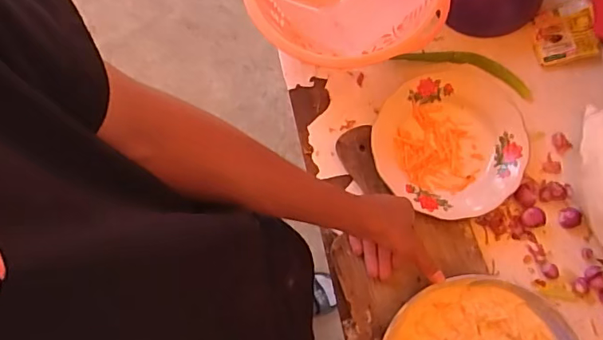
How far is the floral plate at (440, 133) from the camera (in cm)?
64.2
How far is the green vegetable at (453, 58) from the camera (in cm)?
67.1
